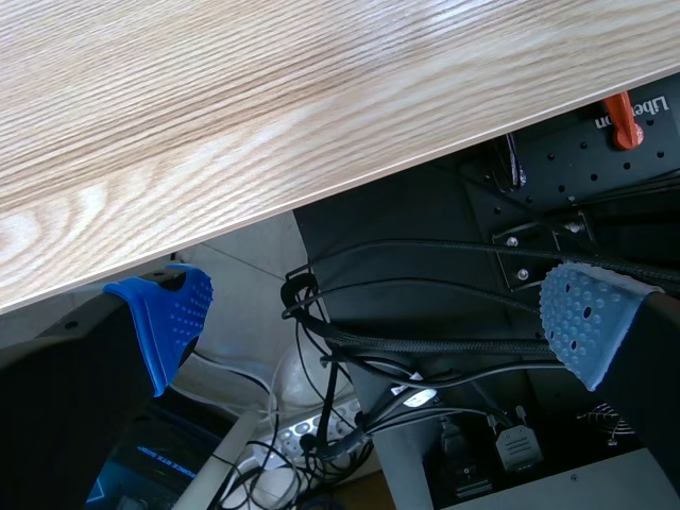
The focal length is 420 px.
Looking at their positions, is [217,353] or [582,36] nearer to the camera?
[582,36]

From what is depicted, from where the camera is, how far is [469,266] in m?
0.381

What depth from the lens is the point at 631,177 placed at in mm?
364

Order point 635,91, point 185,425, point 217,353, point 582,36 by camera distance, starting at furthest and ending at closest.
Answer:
1. point 217,353
2. point 185,425
3. point 635,91
4. point 582,36

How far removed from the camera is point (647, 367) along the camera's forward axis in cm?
7.8

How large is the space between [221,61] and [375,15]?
6.3 centimetres

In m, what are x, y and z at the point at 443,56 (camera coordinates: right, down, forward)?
(0.039, -0.080, 0.160)

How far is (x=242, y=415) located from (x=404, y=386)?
1.901ft

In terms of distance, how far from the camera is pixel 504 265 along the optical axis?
1.210 feet

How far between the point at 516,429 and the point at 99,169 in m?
0.332

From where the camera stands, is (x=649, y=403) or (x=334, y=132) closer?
(x=649, y=403)

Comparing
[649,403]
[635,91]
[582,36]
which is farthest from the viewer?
[635,91]

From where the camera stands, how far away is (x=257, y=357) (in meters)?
0.900

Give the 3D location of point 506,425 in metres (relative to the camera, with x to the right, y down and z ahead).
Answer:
(0.131, 0.130, 0.332)

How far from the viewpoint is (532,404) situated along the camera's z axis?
38.5cm

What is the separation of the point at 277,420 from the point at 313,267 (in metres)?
0.587

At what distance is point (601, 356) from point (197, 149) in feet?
0.500

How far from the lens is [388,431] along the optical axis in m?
0.398

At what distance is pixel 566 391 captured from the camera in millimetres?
377

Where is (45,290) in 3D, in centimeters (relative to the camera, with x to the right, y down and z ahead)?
(-12.3, 1.1, 17.1)

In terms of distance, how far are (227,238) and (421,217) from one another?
59.9cm

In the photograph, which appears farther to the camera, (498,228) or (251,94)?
(498,228)

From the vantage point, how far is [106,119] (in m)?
0.168
